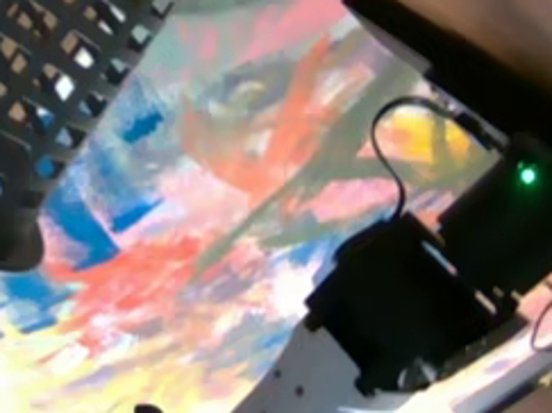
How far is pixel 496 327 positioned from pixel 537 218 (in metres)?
0.063

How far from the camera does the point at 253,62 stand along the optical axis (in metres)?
1.053

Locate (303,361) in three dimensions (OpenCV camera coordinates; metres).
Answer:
(0.014, 0.093, 0.459)

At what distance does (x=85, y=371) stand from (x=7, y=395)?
142 mm

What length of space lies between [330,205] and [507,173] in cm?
88.7

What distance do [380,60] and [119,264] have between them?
0.507 metres

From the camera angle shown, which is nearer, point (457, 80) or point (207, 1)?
point (457, 80)

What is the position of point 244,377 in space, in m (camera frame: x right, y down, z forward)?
(-0.070, 0.351, 1.546)

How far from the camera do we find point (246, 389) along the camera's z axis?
62.12 inches

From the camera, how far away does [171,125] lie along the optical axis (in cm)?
105.2

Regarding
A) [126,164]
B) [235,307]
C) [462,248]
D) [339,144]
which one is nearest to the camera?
[462,248]

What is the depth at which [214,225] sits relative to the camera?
1.220 m

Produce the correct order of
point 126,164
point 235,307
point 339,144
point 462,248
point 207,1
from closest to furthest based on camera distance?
point 462,248 < point 207,1 < point 126,164 < point 339,144 < point 235,307

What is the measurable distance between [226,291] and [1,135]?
96.2 centimetres

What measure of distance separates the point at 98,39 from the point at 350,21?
2.459 ft

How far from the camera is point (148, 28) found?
16.04 inches

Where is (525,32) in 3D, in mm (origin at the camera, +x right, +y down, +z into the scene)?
(106, -77, 358)

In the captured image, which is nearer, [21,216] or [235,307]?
[21,216]

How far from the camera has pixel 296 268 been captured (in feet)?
4.584

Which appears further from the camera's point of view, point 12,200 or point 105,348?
point 105,348

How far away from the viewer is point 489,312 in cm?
44.8

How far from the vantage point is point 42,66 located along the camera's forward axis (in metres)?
0.381

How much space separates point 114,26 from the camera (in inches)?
15.40
